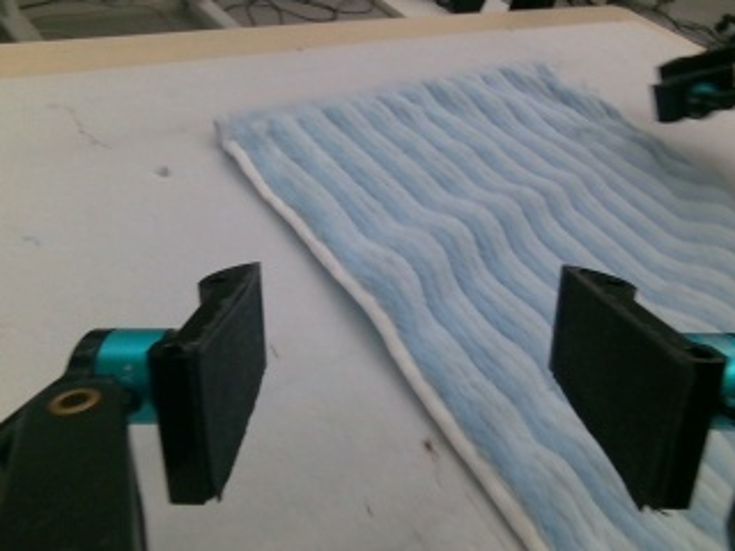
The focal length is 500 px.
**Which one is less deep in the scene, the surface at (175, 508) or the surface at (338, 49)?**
the surface at (175, 508)

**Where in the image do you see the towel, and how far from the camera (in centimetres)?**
(515, 228), 23.3 centimeters

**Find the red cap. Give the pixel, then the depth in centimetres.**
no red cap in this image

